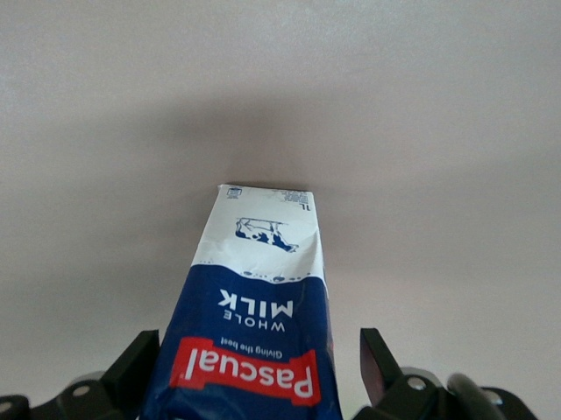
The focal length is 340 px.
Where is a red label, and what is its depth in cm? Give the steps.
Pixel: (202, 363)
Edges: (174, 363), (318, 379)
Apparent span = √((318 − 174)² + (379 − 363)²) = 145 px
True span ≈ 5.1 cm
Depth = focal length × true span ÷ apparent span = 340 × 5.1 ÷ 145 = 12.0 cm
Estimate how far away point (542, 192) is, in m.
0.269
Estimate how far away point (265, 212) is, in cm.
22.4
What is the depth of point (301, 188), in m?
0.269
